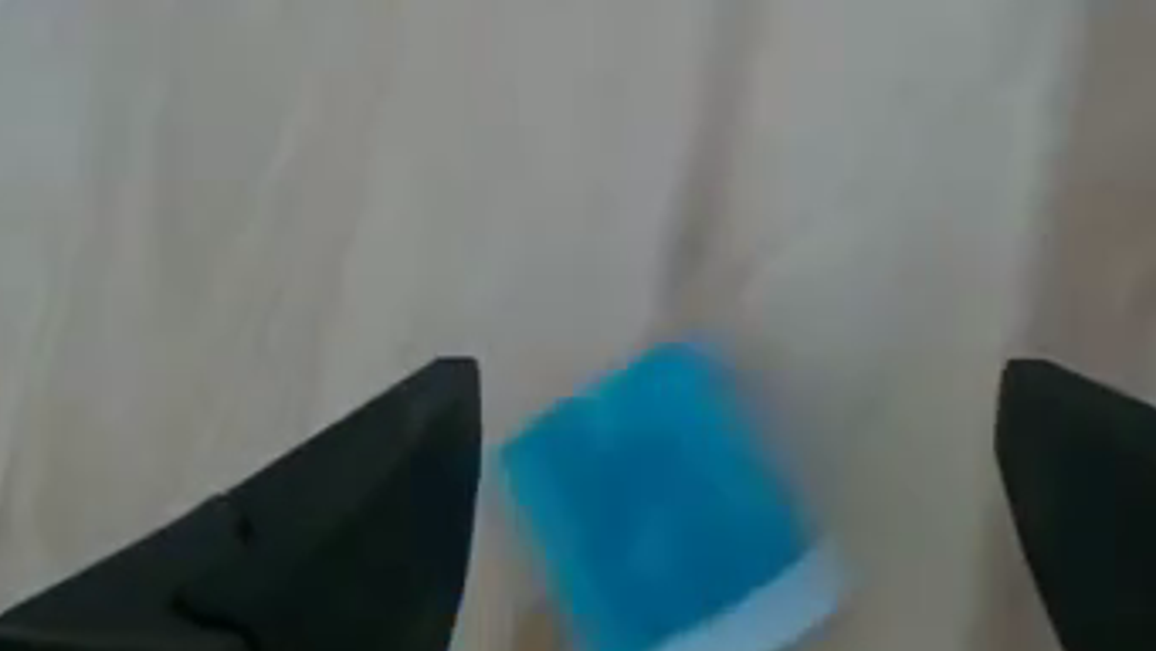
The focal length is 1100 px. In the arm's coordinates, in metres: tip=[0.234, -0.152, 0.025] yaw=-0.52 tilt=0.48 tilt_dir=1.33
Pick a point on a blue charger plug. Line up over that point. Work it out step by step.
Blue charger plug: at (662, 523)
Spot straight below the gripper: (744, 390)
Offset right in the picture ≈ -0.008 m
Offset up in the picture ≈ -0.013 m
Picture right, in the arm's axes = (cos(yaw), sin(yaw)) = (cos(-0.52), sin(-0.52)) = (0.868, -0.497)
Picture up, in the arm's axes = (-sin(yaw), cos(yaw)) = (0.497, 0.868)
Move = offset right · picture right + offset up · picture up = -0.008 · (0.868, -0.497) + (-0.013) · (0.497, 0.868) = (-0.013, -0.007) m
Goal = tip + move = (0.234, -0.152) + (-0.013, -0.007) = (0.221, -0.159) m
Length of the move = √((-0.013)² + (-0.007)²) = 0.015 m
Lined up already (within 0.02 m)? 0.015 < 0.02, so yes
